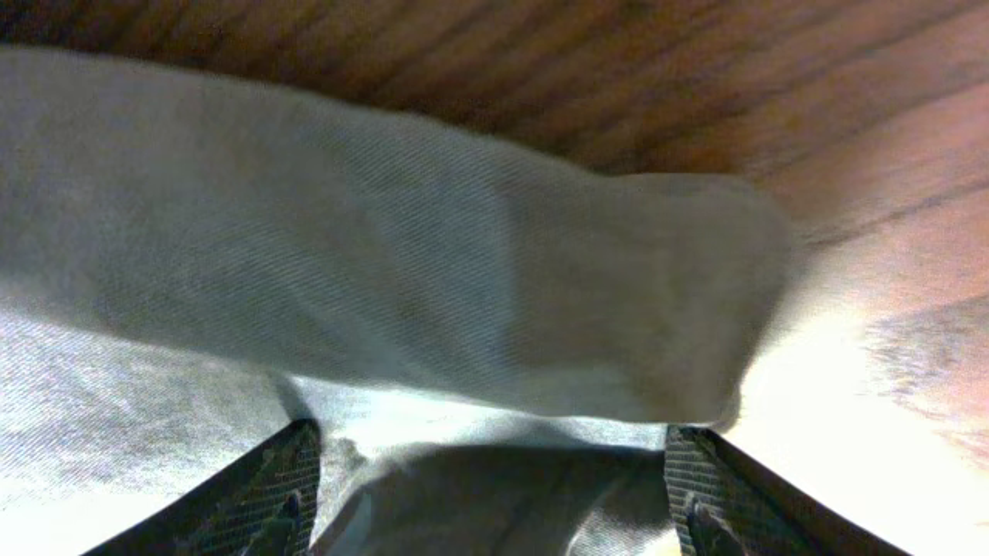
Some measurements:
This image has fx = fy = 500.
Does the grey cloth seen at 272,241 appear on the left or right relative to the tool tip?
left
